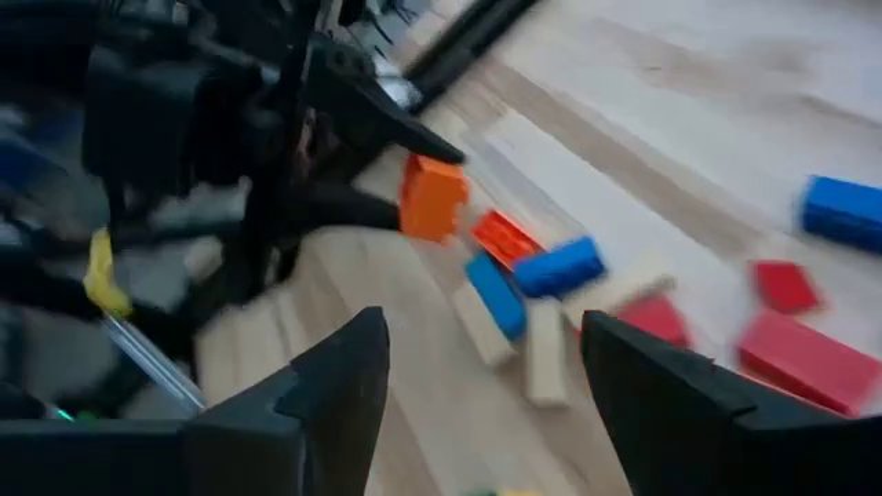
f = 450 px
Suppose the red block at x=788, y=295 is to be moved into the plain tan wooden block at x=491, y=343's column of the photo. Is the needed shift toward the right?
no

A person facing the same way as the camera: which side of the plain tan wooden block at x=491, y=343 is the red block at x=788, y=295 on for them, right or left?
right

